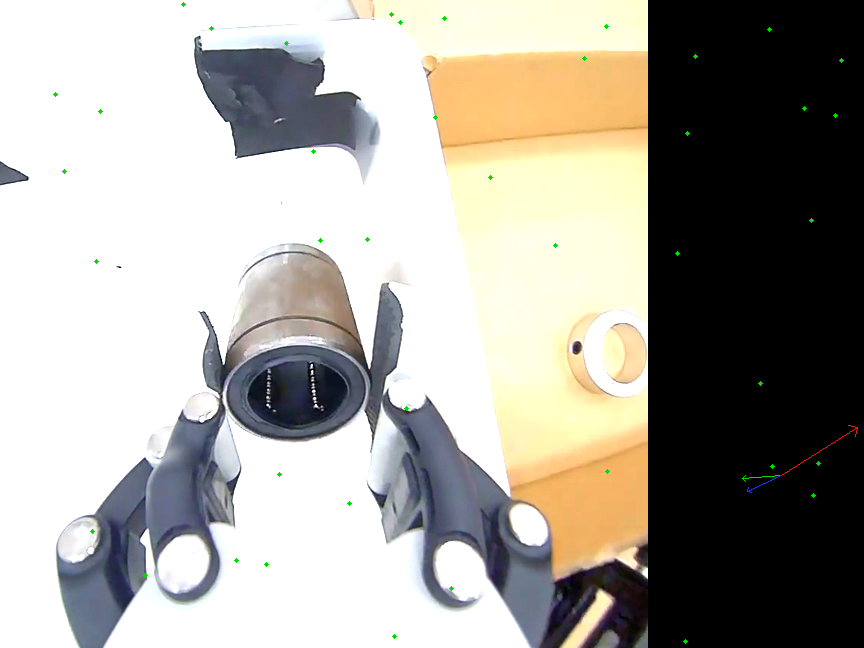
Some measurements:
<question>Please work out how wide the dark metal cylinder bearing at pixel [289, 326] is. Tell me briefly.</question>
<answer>I'd estimate 42 mm.</answer>
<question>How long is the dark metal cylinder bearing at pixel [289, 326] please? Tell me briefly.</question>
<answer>Probably 73 mm.</answer>
